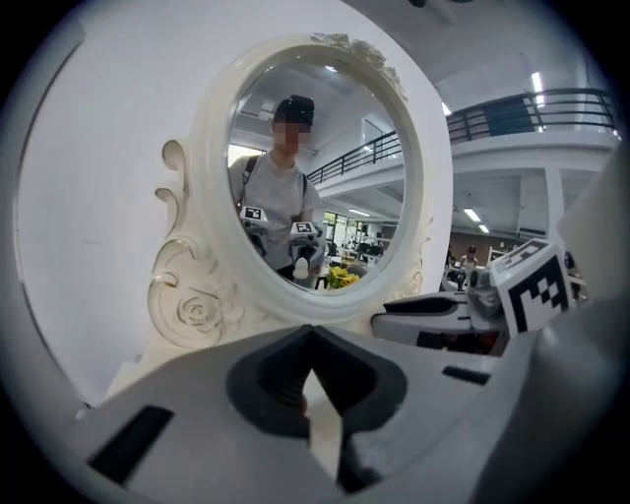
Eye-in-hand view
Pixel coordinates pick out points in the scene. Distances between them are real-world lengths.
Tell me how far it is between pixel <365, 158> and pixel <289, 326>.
453.6 cm or so.
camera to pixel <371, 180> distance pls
321.4 cm from the camera.
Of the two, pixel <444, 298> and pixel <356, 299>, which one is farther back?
Pixel <356, 299> is farther.
